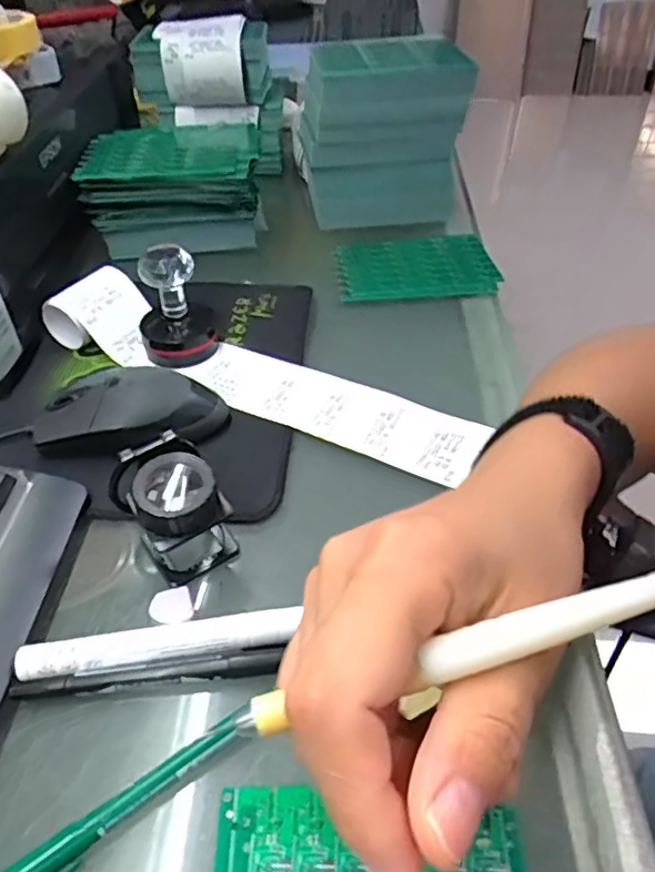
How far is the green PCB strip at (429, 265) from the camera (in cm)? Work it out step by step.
Edge pixels: (337, 279), (498, 269)
Physical size ≈ 13.9 cm
Size in pixels = √((498 − 337)² + (279 − 269)²) = 161 px
Focal length ≈ 650 px
Depth = focal length × physical size / size in pixels = 650 × 13.9 / 161 = 56.1 cm
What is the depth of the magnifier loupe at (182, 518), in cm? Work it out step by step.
Edge pixels: (138, 447), (208, 572)
Physical size ≈ 7.1 cm
Size in pixels = √((208 − 138)² + (572 − 447)²) = 143 px
Depth = focal length × physical size / size in pixels = 650 × 7.1 / 143 = 32.3 cm
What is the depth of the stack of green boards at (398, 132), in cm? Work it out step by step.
Edge pixels: (385, 38), (385, 227)
Physical size ≈ 17.3 cm
Size in pixels = 227 − 38 = 189 px
Depth = focal length × physical size / size in pixels = 650 × 17.3 / 189 = 59.5 cm
